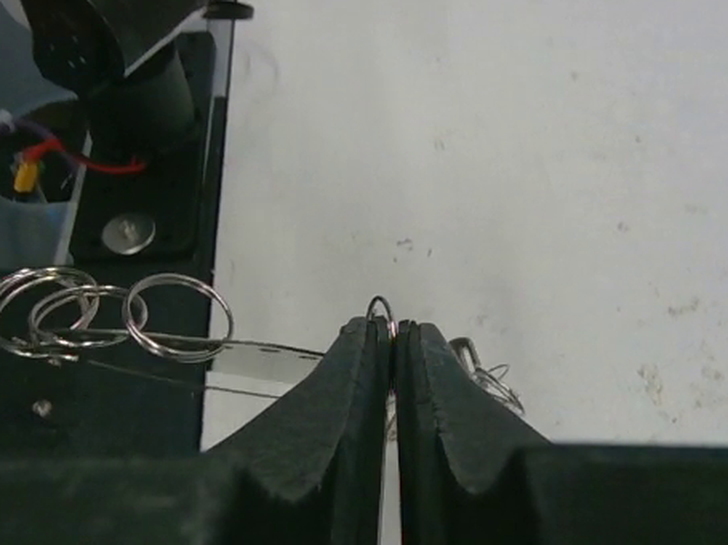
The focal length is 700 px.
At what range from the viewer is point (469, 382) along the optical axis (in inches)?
4.21

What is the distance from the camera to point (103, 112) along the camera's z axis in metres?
0.402

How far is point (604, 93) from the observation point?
18.46 inches

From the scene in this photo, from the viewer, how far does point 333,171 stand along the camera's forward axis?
1.431 feet

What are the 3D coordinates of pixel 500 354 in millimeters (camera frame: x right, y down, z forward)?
(71, 42, 360)

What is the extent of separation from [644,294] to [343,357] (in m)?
0.302

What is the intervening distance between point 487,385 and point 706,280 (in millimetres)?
144

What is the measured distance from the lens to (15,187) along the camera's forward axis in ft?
1.398

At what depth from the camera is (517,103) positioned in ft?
1.530

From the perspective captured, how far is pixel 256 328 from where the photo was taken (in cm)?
37.4

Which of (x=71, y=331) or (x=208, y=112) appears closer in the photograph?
(x=71, y=331)

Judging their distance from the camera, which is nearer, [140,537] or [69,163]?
[140,537]

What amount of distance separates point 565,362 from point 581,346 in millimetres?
14

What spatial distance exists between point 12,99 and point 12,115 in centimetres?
1.6

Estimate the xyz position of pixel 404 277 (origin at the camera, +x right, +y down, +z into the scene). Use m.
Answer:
(0.023, 0.003, 0.389)

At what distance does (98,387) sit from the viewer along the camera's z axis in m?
0.355

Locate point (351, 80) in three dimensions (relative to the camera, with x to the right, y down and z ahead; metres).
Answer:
(-0.008, -0.134, 0.485)

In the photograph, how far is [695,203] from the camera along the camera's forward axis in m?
0.412

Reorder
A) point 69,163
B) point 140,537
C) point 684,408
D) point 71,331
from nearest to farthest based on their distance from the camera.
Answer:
point 140,537 → point 684,408 → point 71,331 → point 69,163

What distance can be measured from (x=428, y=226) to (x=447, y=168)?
1.92 inches

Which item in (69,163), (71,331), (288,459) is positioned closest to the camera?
(288,459)

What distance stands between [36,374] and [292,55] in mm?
278

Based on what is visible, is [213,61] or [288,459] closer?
[288,459]
